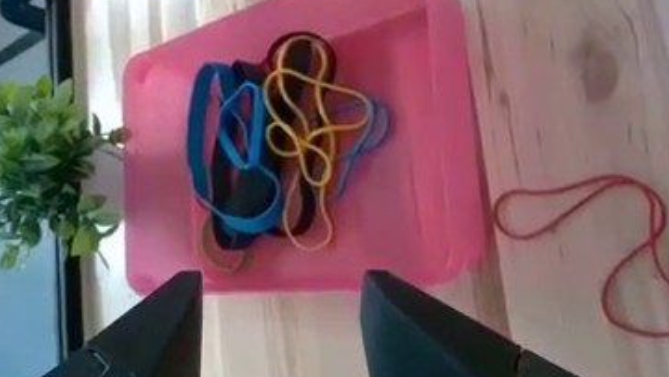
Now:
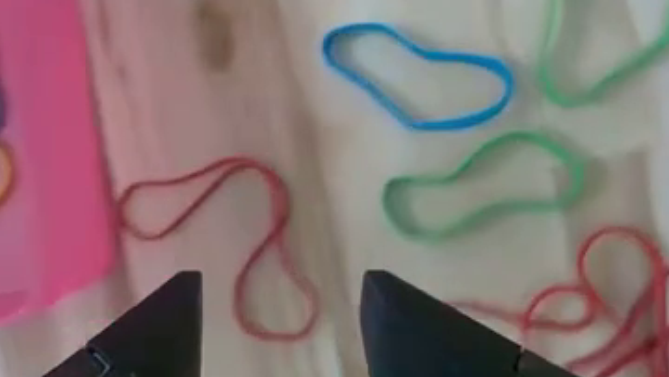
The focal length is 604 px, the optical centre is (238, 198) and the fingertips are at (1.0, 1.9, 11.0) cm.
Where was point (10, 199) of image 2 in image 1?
[391, 197]
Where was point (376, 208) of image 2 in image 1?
out of view
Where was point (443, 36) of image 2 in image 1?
out of view
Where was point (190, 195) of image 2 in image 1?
[563, 205]
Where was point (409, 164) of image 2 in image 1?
out of view
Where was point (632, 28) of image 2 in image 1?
out of view
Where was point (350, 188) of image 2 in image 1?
out of view
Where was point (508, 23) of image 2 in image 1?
out of view
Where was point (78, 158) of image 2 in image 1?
[460, 167]
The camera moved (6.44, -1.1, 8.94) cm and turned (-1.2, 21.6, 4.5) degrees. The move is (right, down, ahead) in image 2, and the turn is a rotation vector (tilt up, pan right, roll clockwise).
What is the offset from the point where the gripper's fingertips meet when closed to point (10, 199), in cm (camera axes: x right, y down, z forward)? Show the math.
Match in image 1: (391, 197)
Lens distortion: small
Without the rotation = (391, 197) rotated by (1.2, -21.6, -4.5) degrees = (159, 182)
Shift in x = 159 - 10 = 149 px
Pixels from centre = 159 - 238 = -79 px
Depth = (focal length * move right - pixels from centre * move ahead) / shift = (604 * 6.44 - (-79) * 8.94) / 149 = (3889.76 - (-706.26)) / 149 = 4596.02 / 149 = 30.8 cm
Right of the camera = (x - centre x) * depth / focal length = (10 - 238) * 30.8 / 604 = -11.6 cm
Down from the camera = (y - centre y) * depth / focal length = (199 - 198) * 30.8 / 604 = 0.1 cm
Offset = (right, down, depth) - fingertips = (-11.6, 0.1, 30.8) - (1.0, 1.9, 11.0) = (-12.6, -1.8, 19.8) cm
If I closed now, would that point be between the fingertips? no
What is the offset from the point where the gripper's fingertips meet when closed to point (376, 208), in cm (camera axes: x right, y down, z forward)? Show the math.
Match in image 1: out of view, so can't triangulate
Depth by eye: about 24.1 cm
Right of the camera = (x - centre x) * depth / focal length = (376 - 238) * 24.1 / 604 = 5.5 cm
Down from the camera = (y - centre y) * depth / focal length = (208 - 198) * 24.1 / 604 = 0.4 cm
Offset = (right, down, depth) - fingertips = (5.5, 0.4, 24.1) - (1.0, 1.9, 11.0) = (4.5, -1.5, 13.1) cm
If I closed now, would that point be between the fingertips? no
